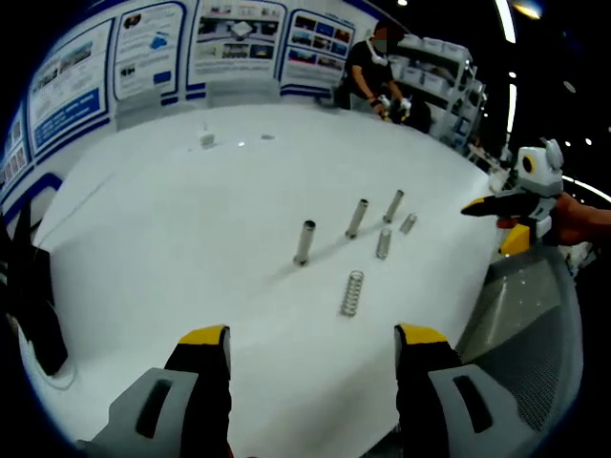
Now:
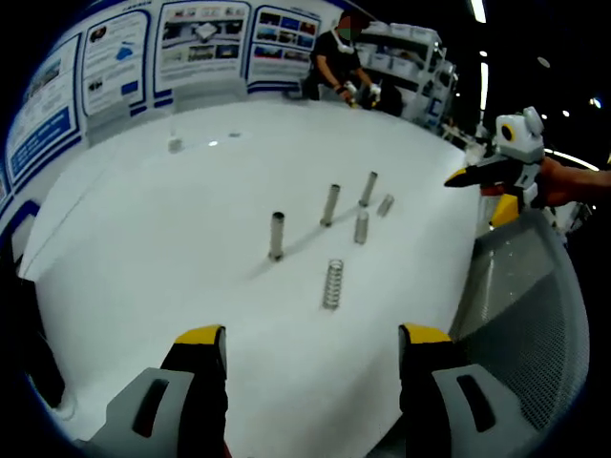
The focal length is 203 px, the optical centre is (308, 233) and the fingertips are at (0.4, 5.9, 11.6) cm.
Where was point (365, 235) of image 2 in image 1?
[386, 250]
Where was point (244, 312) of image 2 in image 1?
[262, 312]
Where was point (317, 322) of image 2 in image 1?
[333, 328]
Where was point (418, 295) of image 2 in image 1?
[430, 312]
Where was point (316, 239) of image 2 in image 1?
[340, 249]
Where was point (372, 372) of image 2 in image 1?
[379, 378]
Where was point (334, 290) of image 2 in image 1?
[353, 299]
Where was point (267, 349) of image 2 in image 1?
[281, 350]
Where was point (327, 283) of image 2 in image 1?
[347, 293]
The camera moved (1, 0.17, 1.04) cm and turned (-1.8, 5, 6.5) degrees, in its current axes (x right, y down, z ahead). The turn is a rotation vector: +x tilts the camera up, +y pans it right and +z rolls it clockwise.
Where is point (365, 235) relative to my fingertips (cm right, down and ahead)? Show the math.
Match in image 1: (386, 250)
Lens distortion: small
Without the rotation = (386, 250) rotated by (1.8, -5, -6.5) degrees = (367, 236)
Parallax in x = 367 − 365 = 2 px, too small to triangulate
Depth ≈ 25.3 cm
Right of the camera = (x − centre x) × depth / focal length = (365 − 308) × 25.3 / 203 = 7.1 cm
Down from the camera = (y − centre y) × depth / focal length = (235 − 233) × 25.3 / 203 = 0.2 cm
Offset = (right, down, depth) − fingertips = (7.1, 0.2, 25.3) − (0.4, 5.9, 11.6) = (6.7, -5.7, 13.7) cm
Between the fingers? no
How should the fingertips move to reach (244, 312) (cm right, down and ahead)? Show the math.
Match in image 1: (262, 312)
Lens distortion: too large to triangulate
Depth ≈ 16.7 cm
Right of the camera ≈ -5.8 cm
Down from the camera ≈ 7.1 cm
Offset = (right, down, depth) − fingertips = (-5.8, 7.1, 16.7) − (0.4, 5.9, 11.6) = (-6.2, 1.2, 5.1) cm
Between the fingers? no
